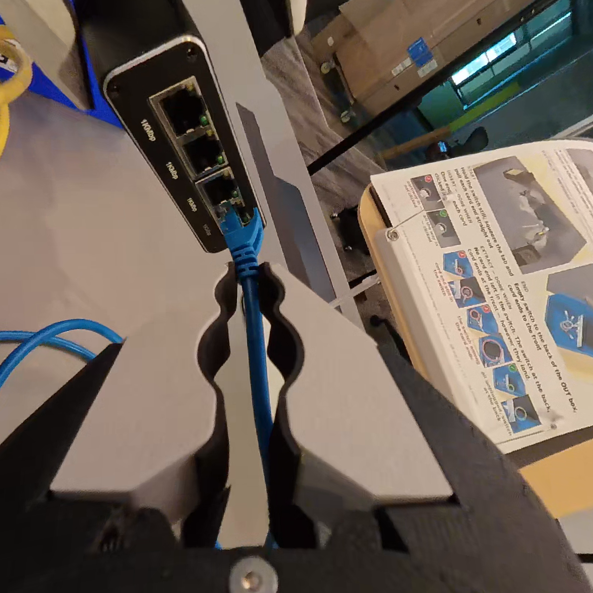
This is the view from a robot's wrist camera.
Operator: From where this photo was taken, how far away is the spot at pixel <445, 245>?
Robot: 16.4 inches
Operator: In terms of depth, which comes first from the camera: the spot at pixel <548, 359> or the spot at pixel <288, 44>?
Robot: The spot at pixel <548, 359>
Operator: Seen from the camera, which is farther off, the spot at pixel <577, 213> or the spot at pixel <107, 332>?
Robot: The spot at pixel <577, 213>
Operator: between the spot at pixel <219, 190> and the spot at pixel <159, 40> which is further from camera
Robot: The spot at pixel <219, 190>
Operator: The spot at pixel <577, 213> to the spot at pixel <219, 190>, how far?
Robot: 17.7 inches
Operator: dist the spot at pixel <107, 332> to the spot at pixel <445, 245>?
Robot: 12.6 inches
